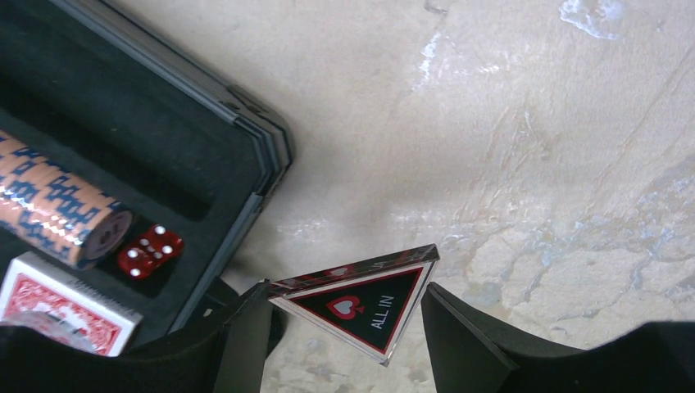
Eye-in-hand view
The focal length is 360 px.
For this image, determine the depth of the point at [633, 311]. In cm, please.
22.1cm

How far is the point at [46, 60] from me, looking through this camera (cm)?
16.9cm

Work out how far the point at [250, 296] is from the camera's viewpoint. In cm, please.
11.6cm

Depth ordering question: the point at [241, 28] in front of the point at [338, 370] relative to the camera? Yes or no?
Yes

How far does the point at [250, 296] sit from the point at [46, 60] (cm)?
16.0cm

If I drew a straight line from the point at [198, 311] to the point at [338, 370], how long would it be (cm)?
11.8cm

